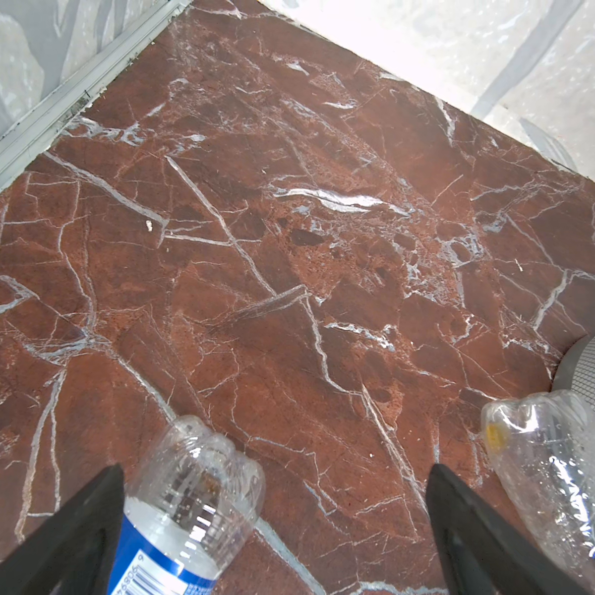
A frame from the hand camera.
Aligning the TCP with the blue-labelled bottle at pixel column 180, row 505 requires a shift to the left.
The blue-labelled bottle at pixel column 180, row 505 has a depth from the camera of 15 centimetres.
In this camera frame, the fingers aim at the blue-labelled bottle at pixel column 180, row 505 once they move down.
